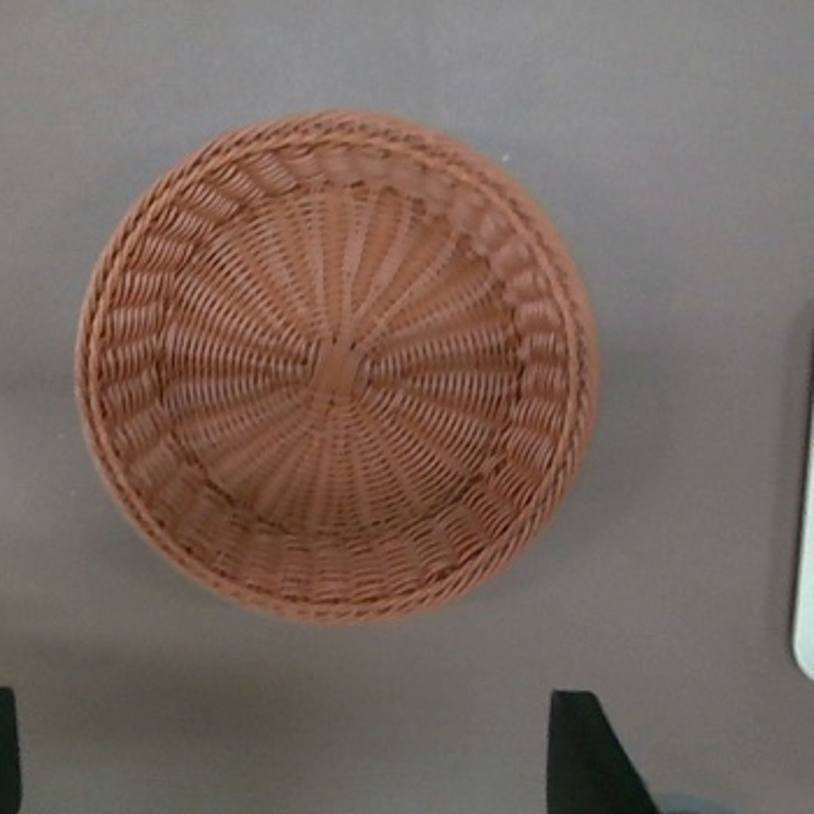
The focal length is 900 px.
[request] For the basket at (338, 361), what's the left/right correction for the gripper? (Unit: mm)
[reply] 3 millimeters right
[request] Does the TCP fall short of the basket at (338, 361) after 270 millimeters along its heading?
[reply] Yes
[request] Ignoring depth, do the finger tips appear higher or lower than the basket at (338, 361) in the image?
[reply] Lower
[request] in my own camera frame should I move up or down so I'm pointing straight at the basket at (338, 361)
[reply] Up
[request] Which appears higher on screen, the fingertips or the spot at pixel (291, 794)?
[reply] The fingertips
